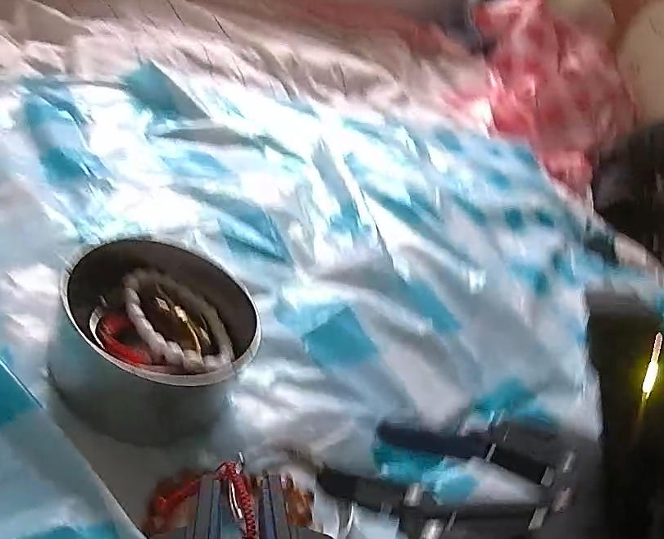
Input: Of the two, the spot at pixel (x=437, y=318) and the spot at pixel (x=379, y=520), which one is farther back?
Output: spot at pixel (x=437, y=318)
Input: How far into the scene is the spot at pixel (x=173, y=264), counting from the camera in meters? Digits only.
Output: 0.267
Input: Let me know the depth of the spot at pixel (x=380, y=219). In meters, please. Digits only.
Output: 0.480
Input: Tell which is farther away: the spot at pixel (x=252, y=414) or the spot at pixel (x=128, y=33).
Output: spot at pixel (x=128, y=33)
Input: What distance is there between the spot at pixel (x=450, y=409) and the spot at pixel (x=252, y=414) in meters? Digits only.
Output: 0.143
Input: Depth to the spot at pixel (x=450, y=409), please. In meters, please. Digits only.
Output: 0.327
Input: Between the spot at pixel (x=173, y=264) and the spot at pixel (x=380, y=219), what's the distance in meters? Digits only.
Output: 0.255
